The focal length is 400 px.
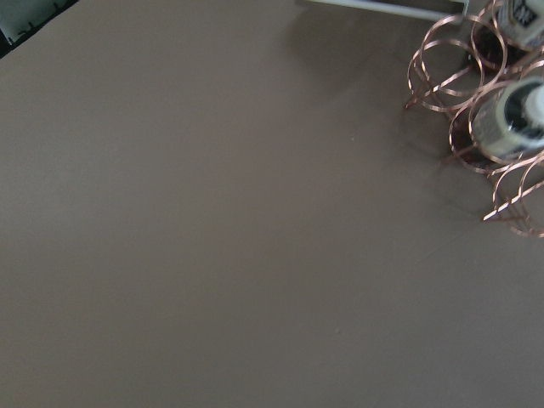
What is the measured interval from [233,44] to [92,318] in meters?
0.448

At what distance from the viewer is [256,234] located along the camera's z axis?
556 millimetres

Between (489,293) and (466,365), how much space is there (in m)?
0.098

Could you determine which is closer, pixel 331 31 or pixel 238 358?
pixel 238 358

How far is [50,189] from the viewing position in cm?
58.5

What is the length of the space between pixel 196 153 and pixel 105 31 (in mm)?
246

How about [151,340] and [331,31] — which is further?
[331,31]

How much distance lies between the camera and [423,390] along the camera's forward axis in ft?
1.691

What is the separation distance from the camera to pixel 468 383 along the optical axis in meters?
0.513

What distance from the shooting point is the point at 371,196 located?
0.552 metres

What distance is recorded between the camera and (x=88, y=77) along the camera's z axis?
604 mm

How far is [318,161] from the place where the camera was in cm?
56.4

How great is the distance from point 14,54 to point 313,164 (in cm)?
49.8

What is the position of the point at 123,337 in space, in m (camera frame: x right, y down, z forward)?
(-0.207, 0.182, 0.550)

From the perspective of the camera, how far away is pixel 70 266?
22.36 inches

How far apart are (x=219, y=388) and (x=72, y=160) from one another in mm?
391

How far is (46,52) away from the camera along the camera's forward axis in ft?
2.013

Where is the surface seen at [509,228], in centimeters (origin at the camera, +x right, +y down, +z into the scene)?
(32.1, 3.0, 53.4)

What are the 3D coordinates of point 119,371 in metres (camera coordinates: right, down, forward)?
(-0.211, 0.227, 0.545)

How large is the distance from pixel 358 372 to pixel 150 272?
316 mm
